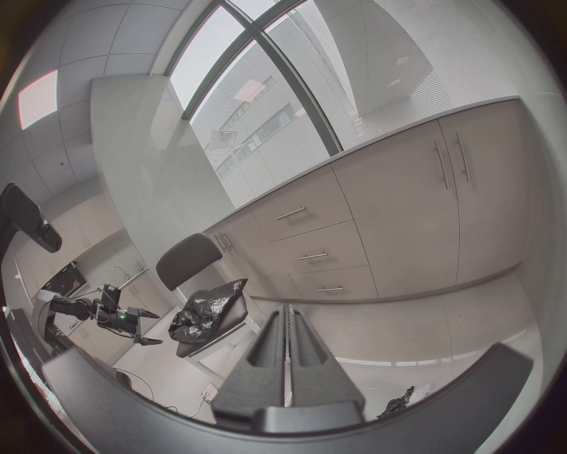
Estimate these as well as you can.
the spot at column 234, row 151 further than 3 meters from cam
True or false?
False
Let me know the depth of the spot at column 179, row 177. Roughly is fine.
1.2 meters
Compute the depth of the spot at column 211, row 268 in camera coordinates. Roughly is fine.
1.3 meters
